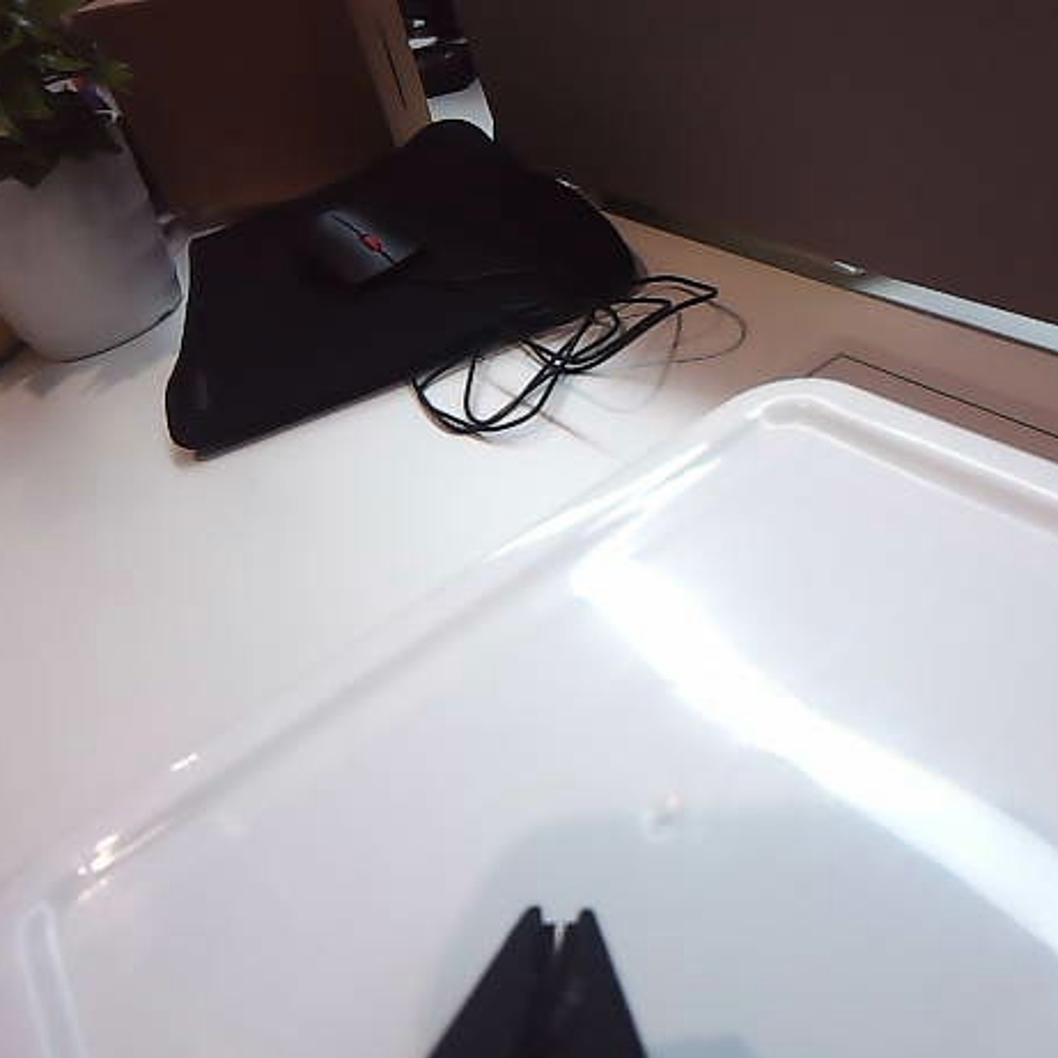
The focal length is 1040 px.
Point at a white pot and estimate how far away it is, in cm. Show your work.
Pixel: (67, 258)
Edges: (20, 183), (85, 355)
Apparent span = √((85 - 20)² + (355 - 183)²) = 184 px
Physical span ≈ 13.0 cm
Distance from the camera = focal length × physical span / apparent span = 1040 × 13.0 / 184 = 73.5 cm
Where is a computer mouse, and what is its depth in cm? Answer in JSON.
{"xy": [349, 242], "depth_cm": 68.3}
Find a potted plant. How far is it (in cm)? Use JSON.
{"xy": [28, 184], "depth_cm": 67.3}
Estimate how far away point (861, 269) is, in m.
0.53
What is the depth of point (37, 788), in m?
0.42
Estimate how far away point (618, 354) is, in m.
0.57
